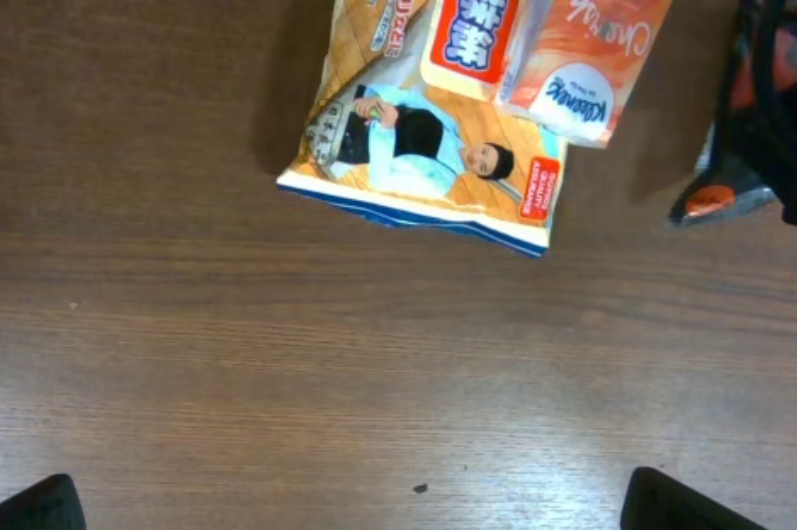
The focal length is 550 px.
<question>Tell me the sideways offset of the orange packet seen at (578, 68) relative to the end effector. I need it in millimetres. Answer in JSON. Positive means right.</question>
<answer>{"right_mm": 92}</answer>
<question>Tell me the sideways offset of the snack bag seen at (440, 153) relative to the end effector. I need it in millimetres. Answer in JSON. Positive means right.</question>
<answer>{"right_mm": 35}</answer>
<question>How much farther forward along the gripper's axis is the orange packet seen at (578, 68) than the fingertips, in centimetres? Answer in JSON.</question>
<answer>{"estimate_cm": 17.6}</answer>
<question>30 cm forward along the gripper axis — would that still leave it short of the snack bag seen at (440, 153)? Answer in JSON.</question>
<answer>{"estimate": false}</answer>
